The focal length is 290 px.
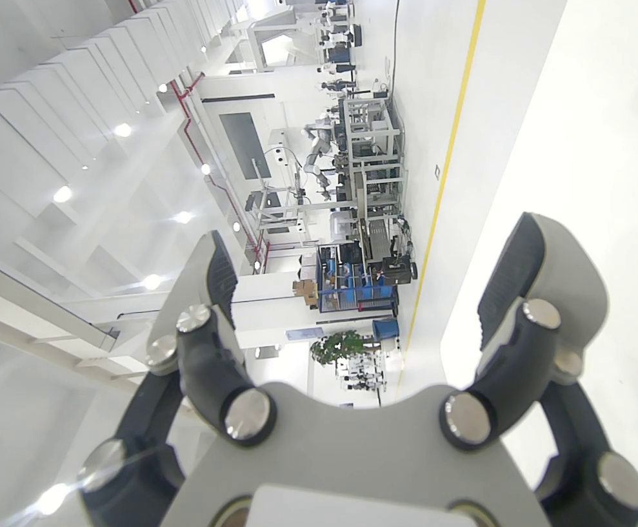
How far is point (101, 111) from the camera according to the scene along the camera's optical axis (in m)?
4.066

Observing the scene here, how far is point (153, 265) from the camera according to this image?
6.151m

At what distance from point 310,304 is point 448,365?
5.077 m

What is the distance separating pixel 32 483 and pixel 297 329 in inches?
150.74

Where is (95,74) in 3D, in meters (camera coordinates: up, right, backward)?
(2.482, -2.877, -3.816)

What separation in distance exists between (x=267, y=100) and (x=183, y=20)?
6.605ft

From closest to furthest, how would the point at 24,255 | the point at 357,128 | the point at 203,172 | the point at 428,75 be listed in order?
the point at 428,75 → the point at 357,128 → the point at 24,255 → the point at 203,172

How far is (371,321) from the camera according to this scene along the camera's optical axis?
5944 millimetres

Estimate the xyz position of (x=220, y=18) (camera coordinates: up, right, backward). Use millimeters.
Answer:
(4855, -1958, -5250)

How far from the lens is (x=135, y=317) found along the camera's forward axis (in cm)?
589.1

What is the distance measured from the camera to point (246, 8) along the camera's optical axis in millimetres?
5773

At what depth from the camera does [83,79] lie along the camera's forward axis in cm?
373.4

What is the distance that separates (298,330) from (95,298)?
3.296 meters

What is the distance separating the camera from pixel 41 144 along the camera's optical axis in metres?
3.764

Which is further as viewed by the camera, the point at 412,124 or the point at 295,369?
the point at 295,369

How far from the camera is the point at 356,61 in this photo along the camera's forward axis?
5771 millimetres

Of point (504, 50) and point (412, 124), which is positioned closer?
point (504, 50)

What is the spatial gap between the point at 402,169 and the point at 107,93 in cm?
421.1

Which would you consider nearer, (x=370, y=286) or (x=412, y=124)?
(x=412, y=124)

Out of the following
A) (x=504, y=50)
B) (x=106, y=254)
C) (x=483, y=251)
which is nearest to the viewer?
(x=483, y=251)

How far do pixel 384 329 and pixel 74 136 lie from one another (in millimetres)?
5572

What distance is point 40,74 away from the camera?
3.420 meters

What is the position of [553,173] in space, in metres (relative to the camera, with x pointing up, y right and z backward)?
(0.104, 0.278, -0.289)
